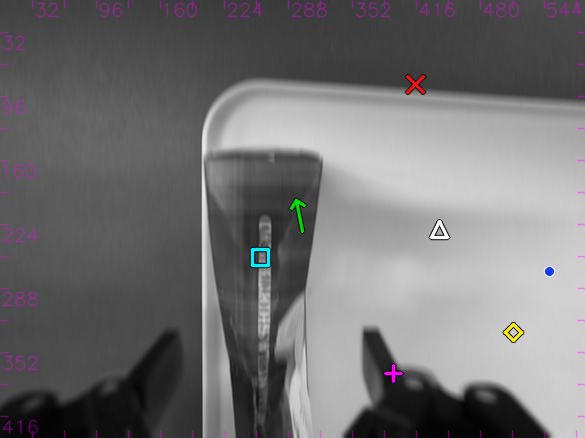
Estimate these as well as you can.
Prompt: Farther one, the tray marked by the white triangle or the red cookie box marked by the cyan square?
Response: tray

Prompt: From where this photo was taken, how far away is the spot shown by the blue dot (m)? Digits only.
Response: 0.246

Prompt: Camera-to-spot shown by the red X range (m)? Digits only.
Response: 0.218

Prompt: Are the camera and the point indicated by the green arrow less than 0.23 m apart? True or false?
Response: true

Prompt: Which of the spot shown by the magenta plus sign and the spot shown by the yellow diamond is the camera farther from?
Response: spot shown by the yellow diamond

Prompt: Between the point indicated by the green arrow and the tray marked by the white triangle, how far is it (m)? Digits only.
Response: 0.151

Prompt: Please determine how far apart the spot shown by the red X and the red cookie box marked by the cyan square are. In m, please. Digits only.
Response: 0.165

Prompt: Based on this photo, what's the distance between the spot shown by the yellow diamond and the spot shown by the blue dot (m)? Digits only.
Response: 0.050

